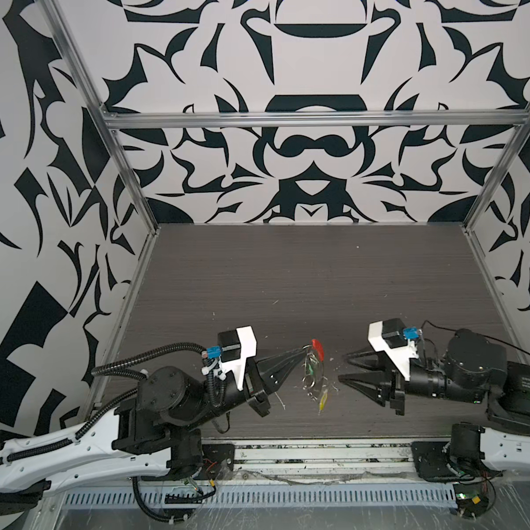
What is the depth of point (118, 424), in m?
0.482
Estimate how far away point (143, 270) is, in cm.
115.4
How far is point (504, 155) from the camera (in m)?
1.037
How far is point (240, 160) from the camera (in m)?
1.074
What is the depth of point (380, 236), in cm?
124.7
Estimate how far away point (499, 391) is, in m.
0.426
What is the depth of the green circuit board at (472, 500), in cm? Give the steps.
Edge pixels: (455, 500), (490, 500)
True size ≈ 7.1 cm
Size in the image = 490 - 455 = 35 px
Focal length ≈ 330 px
Distance = focal length × true size / size in the image = 330 × 7.1 / 35 = 66.9 cm
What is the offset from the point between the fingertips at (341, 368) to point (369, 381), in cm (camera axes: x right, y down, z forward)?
3.4, 0.2, -5.4
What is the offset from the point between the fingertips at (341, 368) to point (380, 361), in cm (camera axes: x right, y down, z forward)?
6.3, -1.3, -0.4
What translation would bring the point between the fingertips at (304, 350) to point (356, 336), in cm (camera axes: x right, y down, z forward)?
7.1, -3.4, -5.0
